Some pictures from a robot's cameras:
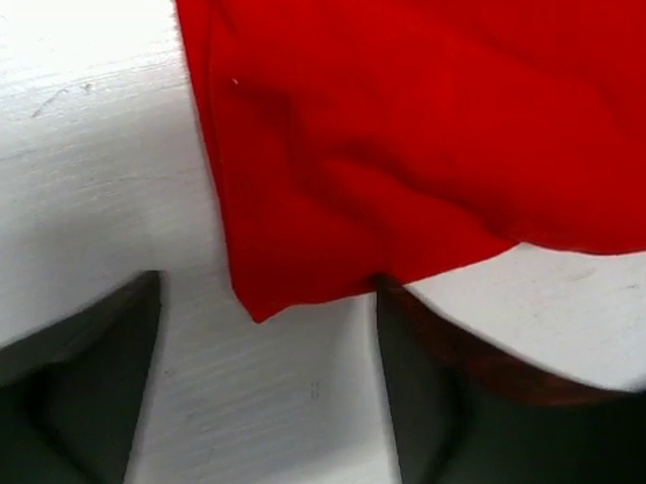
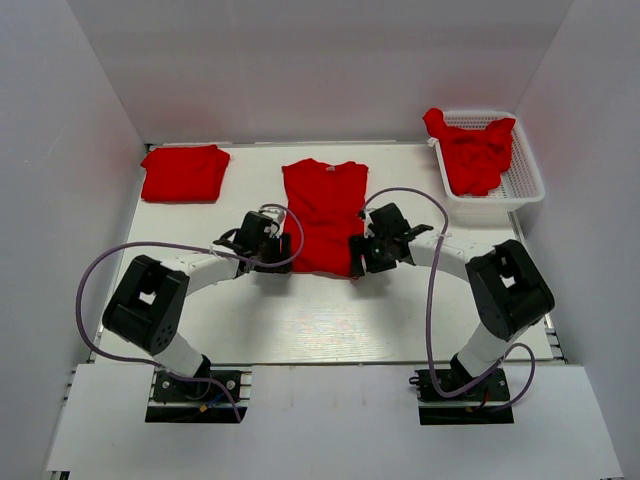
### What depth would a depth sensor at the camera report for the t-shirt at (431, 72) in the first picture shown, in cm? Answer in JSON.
{"estimate_cm": 14.9}

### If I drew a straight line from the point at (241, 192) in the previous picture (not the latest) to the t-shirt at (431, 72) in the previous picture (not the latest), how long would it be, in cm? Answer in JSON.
{"estimate_cm": 6.3}

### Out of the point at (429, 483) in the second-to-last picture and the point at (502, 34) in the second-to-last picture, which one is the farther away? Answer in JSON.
{"estimate": "point at (502, 34) in the second-to-last picture"}

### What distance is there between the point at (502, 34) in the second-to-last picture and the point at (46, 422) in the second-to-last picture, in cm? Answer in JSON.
{"estimate_cm": 14.7}

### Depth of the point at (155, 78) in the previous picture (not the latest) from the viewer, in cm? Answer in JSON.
{"estimate_cm": 13.4}

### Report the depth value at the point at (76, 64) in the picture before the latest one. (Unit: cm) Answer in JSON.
{"estimate_cm": 12.7}

